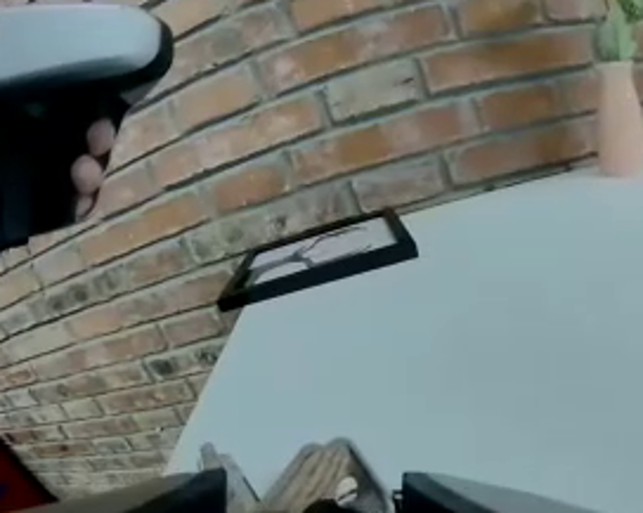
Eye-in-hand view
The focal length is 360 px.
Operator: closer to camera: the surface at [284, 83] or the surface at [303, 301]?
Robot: the surface at [303, 301]
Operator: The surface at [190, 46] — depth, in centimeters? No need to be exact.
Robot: about 40 cm
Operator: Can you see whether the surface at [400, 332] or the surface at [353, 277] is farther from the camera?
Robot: the surface at [353, 277]
